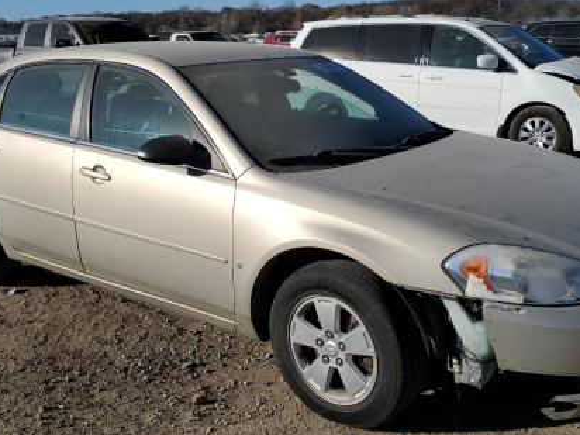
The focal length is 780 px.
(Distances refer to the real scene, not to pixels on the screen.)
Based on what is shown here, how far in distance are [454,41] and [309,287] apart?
6.88 meters

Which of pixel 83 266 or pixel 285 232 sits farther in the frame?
pixel 83 266

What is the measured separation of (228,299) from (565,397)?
153 centimetres

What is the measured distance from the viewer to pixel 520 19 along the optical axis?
67.9 metres

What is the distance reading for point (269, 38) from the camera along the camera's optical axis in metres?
20.7

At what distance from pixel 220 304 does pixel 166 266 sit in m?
0.36

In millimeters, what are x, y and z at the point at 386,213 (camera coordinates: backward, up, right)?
(-3175, 17, 393)

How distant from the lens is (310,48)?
1043cm

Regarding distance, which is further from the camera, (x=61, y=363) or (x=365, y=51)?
(x=365, y=51)

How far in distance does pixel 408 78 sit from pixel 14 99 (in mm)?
5807

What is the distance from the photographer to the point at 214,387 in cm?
374

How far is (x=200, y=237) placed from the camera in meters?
3.66

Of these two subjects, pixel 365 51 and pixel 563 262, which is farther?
pixel 365 51

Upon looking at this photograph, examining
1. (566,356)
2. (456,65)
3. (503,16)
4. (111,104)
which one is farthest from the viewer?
(503,16)

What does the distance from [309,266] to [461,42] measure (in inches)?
267

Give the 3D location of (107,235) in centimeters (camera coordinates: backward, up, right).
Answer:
(-409, -10, -96)

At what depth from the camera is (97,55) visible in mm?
4406

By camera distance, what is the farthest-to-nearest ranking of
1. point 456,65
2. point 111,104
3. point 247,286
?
point 456,65
point 111,104
point 247,286

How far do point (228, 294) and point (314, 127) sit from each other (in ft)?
3.43

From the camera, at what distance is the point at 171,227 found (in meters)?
3.77

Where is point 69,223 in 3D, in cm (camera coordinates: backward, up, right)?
(-429, -3, -121)

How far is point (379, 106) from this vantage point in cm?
460

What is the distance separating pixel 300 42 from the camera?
10566mm
